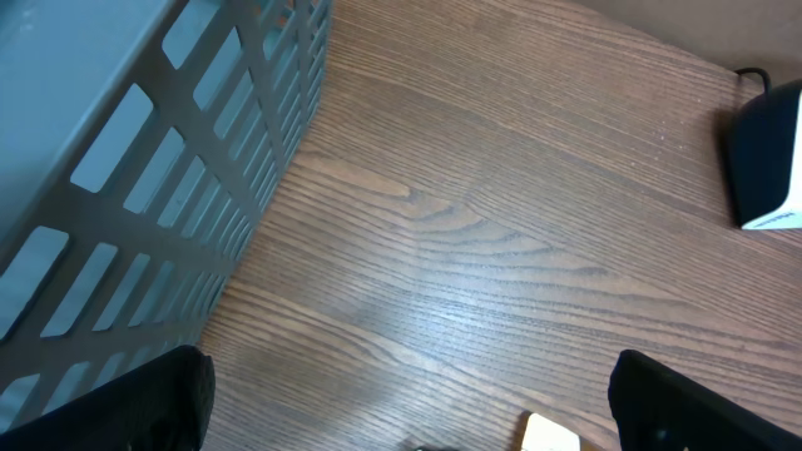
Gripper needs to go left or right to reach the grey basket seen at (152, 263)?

Hmm, left.

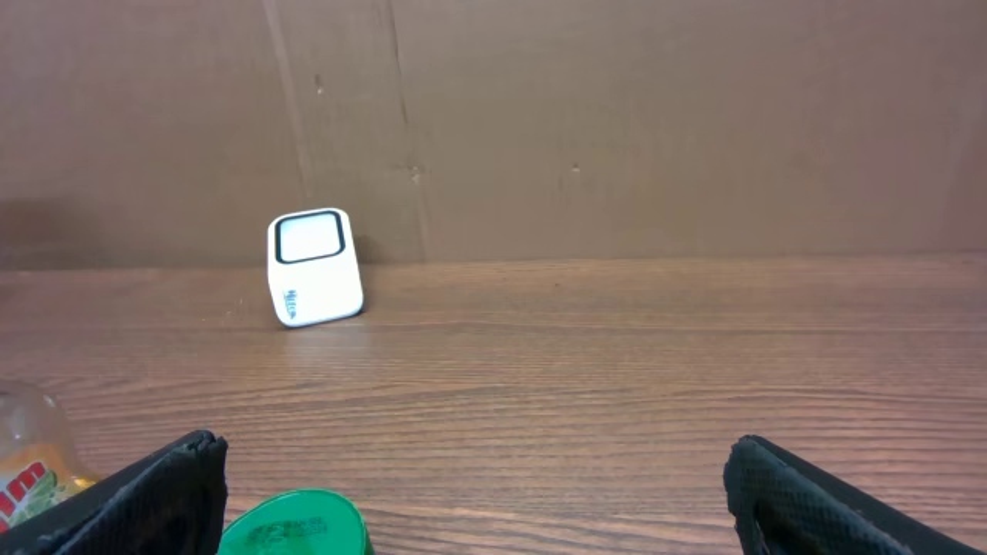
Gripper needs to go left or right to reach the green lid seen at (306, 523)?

Hmm, left.

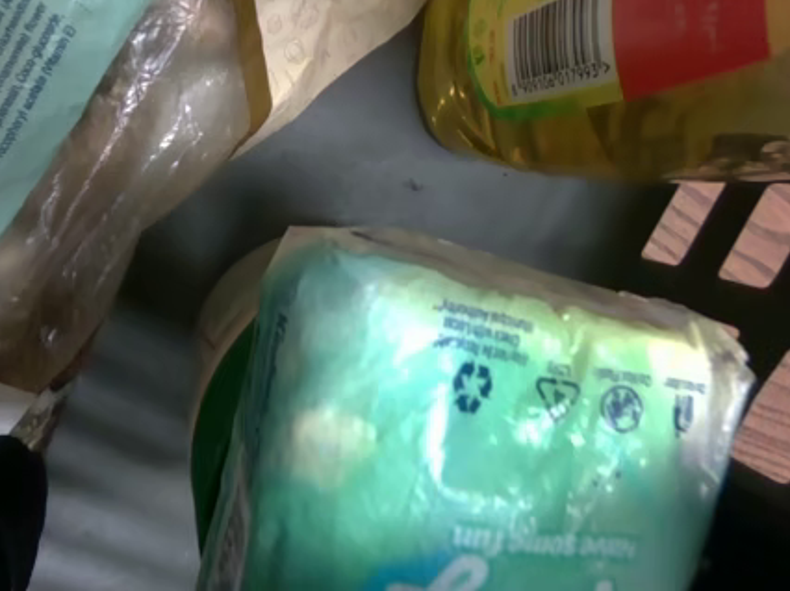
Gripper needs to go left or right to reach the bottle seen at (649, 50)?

Hmm, right.

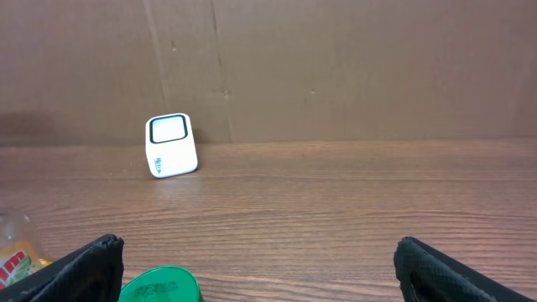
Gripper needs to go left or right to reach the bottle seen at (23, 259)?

Hmm, left.

